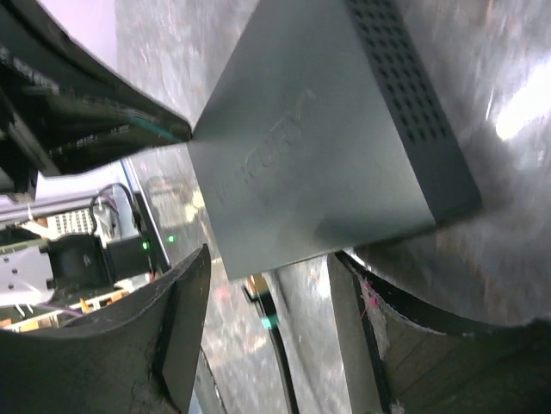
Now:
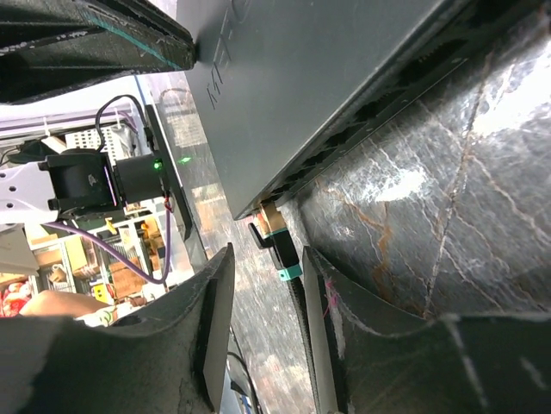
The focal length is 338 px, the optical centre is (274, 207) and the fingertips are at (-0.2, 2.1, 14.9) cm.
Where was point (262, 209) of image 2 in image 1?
[251, 275]
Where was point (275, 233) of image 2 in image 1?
[260, 292]
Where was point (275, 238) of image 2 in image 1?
[260, 296]
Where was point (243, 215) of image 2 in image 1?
[237, 278]
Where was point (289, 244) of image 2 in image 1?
[271, 303]
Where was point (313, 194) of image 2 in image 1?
[291, 270]
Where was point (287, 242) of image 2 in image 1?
[269, 301]
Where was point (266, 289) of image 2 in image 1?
[253, 348]
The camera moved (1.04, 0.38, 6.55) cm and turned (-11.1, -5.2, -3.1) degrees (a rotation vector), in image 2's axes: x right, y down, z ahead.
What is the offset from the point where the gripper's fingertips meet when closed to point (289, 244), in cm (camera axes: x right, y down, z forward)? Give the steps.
Match in image 1: (271, 303)
Lens distortion: small
Without the rotation = (271, 303) rotated by (11.1, 5.2, 3.1) degrees = (298, 236)
Shift in x = 298 - 289 = 9 px, too small to triangulate
Depth by eye ≈ 14.7 cm
Right of the camera = (x - centre x) × depth / focal length = (289 - 274) × 14.7 / 338 = 0.7 cm
Down from the camera = (y - centre y) × depth / focal length = (244 - 207) × 14.7 / 338 = 1.6 cm
Offset = (right, down, depth) - fingertips = (0.7, 1.6, 14.7) - (-0.2, 2.1, 14.9) = (0.9, -0.5, -0.2) cm
Between the fingers? yes
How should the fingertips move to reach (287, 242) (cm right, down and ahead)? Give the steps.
Match in image 1: (269, 301)
Lens distortion: small
Without the rotation = (269, 301) rotated by (11.1, 5.2, 3.1) degrees = (296, 234)
Shift in x = 296 - 287 = 9 px, too small to triangulate
Depth by eye ≈ 14.6 cm
Right of the camera = (x - centre x) × depth / focal length = (287 - 274) × 14.6 / 338 = 0.6 cm
Down from the camera = (y - centre y) × depth / focal length = (242 - 207) × 14.6 / 338 = 1.5 cm
Offset = (right, down, depth) - fingertips = (0.6, 1.5, 14.6) - (-0.2, 2.1, 14.9) = (0.8, -0.6, -0.3) cm
Between the fingers? yes
